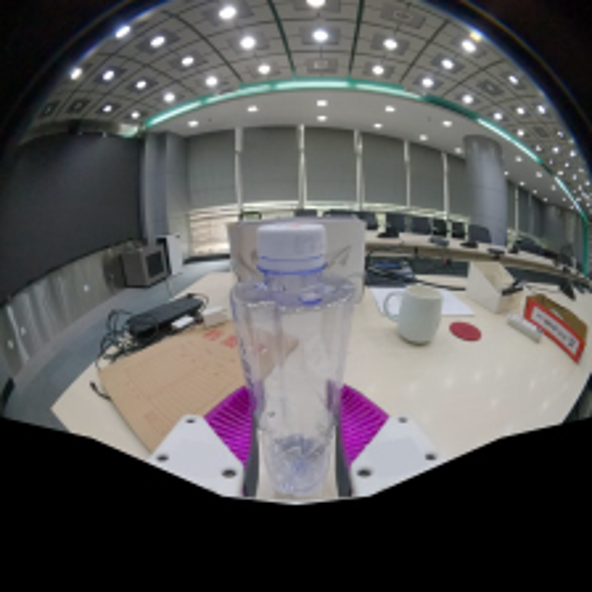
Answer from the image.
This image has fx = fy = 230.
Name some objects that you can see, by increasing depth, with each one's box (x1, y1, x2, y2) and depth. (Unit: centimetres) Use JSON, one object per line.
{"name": "white mug", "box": [383, 285, 441, 344], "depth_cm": 38.6}
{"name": "red round coaster", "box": [449, 322, 481, 341], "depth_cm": 42.8}
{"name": "beige box", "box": [465, 262, 521, 314], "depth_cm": 51.8}
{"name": "white paper sheet", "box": [370, 288, 473, 317], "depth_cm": 54.9}
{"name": "black office chair", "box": [468, 225, 492, 243], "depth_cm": 286.2}
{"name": "black office chair", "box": [386, 211, 407, 233], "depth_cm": 494.2}
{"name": "black office chair", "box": [412, 217, 431, 235], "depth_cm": 494.5}
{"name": "black office chair", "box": [357, 211, 378, 230], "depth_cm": 495.6}
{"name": "black office chair", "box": [433, 219, 447, 238], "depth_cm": 503.5}
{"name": "black office chair", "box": [452, 222, 465, 240], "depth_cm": 505.0}

